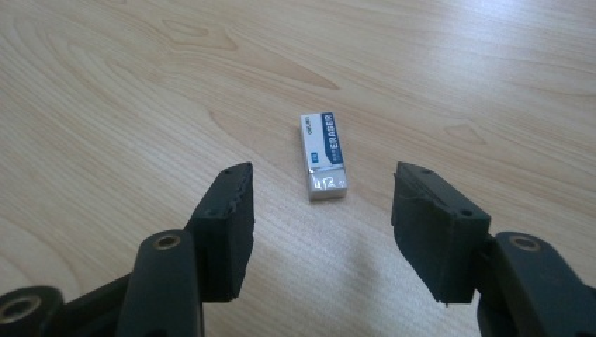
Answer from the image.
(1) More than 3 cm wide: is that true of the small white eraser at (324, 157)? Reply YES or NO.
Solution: NO.
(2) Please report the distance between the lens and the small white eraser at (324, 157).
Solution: 5.7 in.
